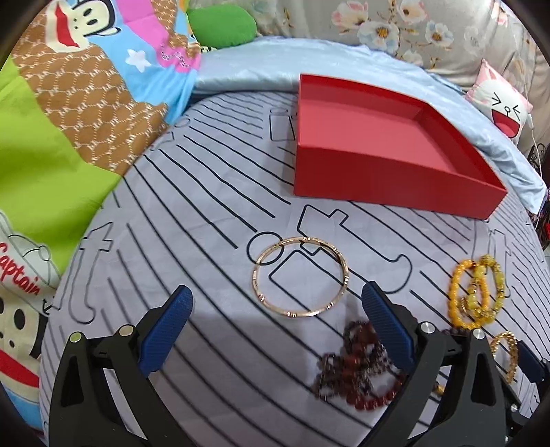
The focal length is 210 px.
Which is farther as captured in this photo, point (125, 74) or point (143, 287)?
point (125, 74)

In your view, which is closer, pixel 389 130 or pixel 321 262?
pixel 321 262

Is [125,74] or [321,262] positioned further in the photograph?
[125,74]

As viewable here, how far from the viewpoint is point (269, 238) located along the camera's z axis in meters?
0.15

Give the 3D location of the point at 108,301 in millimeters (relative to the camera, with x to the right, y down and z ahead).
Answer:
(-123, 57, 112)

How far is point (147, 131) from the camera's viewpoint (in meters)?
0.24

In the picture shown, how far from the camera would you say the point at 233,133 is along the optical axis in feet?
0.79

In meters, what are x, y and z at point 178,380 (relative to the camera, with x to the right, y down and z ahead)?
(-0.057, 0.092, 0.089)

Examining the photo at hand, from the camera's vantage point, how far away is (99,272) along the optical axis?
125 millimetres

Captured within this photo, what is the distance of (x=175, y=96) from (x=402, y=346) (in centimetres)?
41.7

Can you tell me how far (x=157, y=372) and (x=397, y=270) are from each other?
0.18 meters

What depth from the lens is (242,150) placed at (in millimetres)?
216

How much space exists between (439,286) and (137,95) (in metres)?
0.47

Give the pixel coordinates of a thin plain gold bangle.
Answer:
(300, 276)

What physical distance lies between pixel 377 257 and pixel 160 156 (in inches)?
9.56

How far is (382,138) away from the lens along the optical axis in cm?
24.4

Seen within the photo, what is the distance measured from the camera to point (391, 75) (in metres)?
0.43

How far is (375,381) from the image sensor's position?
0.09m
